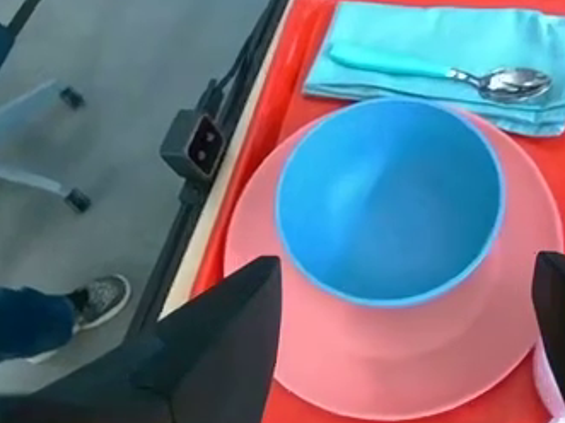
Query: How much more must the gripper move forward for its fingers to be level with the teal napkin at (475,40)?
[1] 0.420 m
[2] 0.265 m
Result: 1
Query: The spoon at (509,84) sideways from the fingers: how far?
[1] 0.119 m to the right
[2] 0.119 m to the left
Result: 1
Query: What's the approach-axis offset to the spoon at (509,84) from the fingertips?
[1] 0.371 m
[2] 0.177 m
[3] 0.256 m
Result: 1
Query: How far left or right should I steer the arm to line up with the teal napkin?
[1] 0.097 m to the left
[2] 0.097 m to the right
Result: 2
